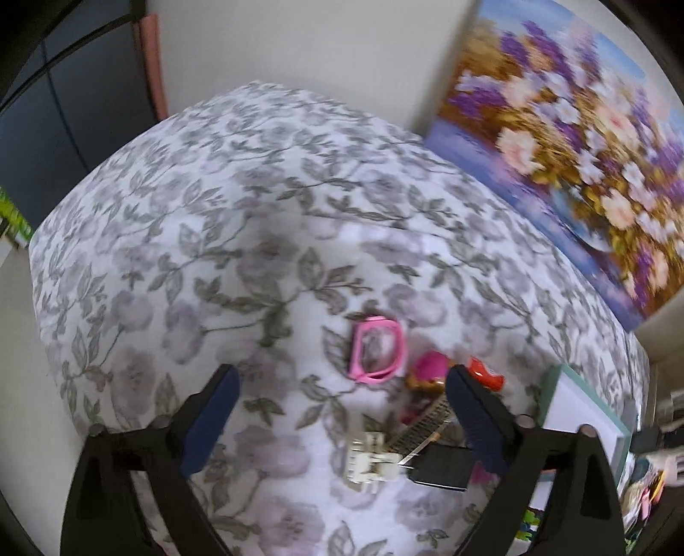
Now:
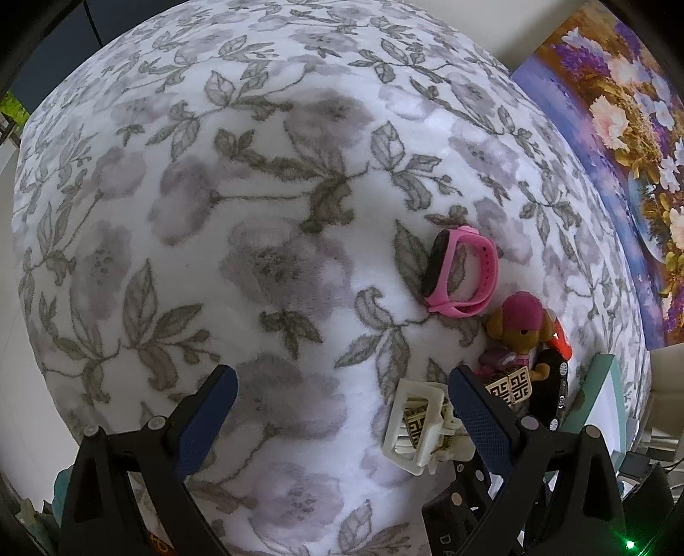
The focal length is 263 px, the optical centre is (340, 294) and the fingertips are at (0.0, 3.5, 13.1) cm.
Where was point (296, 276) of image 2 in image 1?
[262, 375]
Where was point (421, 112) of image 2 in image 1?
[334, 230]
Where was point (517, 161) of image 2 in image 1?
[421, 240]
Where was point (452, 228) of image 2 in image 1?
[363, 320]
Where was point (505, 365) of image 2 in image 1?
[423, 408]
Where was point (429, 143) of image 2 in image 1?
[343, 255]
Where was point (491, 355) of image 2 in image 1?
[413, 402]
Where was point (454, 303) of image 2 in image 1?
[370, 374]
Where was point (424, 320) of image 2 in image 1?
[353, 389]
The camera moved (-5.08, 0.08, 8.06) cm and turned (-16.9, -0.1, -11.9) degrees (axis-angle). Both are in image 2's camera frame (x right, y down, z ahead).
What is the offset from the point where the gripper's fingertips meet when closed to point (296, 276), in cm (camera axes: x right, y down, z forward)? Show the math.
Match in image 1: (262, 375)
Lens distortion: too large to triangulate
Estimated depth ≈ 14.5 cm
Right of the camera = (x − centre x) × depth ÷ focal length = (296 − 340) × 14.5 ÷ 263 = -2.4 cm
Down from the camera = (y − centre y) × depth ÷ focal length = (276 − 294) × 14.5 ÷ 263 = -1.0 cm
Offset = (right, down, depth) − fingertips = (-2.4, -1.0, 14.5) − (0.0, 3.5, 13.1) = (-2.4, -4.5, 1.4) cm
Is that point where the fingertips would close? no
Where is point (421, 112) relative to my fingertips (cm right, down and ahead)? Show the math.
Match in image 1: (334, 230)
Lens distortion: too large to triangulate
Estimated depth ≈ 17.2 cm
Right of the camera ≈ 6.7 cm
Down from the camera ≈ -15.1 cm
Offset = (right, down, depth) − fingertips = (6.7, -15.1, 17.2) − (0.0, 3.5, 13.1) = (6.7, -18.6, 4.1) cm
Is that point where the fingertips would close? no
